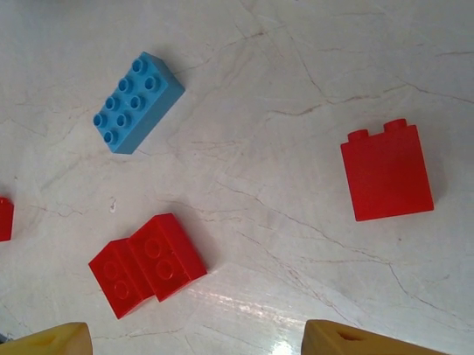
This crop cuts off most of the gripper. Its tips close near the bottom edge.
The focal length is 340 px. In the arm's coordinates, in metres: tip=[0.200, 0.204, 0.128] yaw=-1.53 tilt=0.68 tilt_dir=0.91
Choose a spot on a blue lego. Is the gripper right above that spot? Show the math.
Blue lego: pixel (137, 104)
Going straight down, the gripper lands at: (305, 265)
Error right in the image ≈ -0.102 m
Error up in the image ≈ 0.100 m
Image right, in the arm's axes = (cos(yaw), sin(yaw)) = (cos(-1.53), sin(-1.53)) = (0.041, -0.999)
Image up, in the arm's axes = (-sin(yaw), cos(yaw)) = (0.999, 0.041)
Move = error right * image right + error up * image up = -0.102 * (0.041, -0.999) + 0.100 * (0.999, 0.041) = (0.096, 0.106) m
Goal = tip + move = (0.200, 0.204) + (0.096, 0.106) = (0.296, 0.310) m
Length of the move = sqrt(0.096^2 + 0.106^2) = 0.143 m
Lined up (within 0.02 m)? 0.143 >= 0.02, so no
